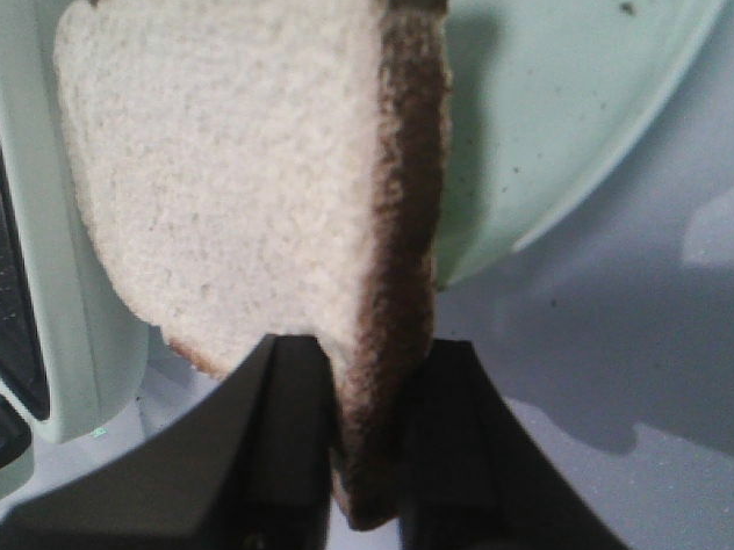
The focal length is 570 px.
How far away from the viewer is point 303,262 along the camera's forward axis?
0.350 ft

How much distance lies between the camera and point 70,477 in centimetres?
42.0

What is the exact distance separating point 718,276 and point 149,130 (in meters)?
0.13

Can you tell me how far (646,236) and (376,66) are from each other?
66 millimetres

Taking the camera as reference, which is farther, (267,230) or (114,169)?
(114,169)

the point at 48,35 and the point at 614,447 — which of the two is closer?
the point at 614,447

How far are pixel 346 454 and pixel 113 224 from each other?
4.38 inches

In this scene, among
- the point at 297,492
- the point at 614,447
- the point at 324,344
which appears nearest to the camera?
the point at 297,492

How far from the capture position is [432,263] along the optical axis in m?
0.09

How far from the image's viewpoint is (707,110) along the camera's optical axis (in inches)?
3.90

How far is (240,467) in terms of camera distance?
77 millimetres

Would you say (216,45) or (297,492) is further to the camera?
(216,45)

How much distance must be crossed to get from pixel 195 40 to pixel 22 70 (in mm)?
88

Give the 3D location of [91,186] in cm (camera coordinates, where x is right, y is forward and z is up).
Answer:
(-8.4, 17.4, 2.7)

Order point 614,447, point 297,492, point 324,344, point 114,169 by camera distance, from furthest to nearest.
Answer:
point 114,169 → point 614,447 → point 324,344 → point 297,492

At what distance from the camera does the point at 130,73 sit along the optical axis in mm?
134

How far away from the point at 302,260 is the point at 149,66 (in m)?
0.06

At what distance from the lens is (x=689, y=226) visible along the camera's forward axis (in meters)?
0.11

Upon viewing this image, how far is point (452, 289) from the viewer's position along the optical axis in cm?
14.5

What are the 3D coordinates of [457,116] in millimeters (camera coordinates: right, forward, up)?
(20, 127, 36)

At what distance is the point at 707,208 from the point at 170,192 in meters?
0.12

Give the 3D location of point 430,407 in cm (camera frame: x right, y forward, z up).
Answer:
(1.0, 9.0, -2.1)

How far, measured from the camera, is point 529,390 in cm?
13.8
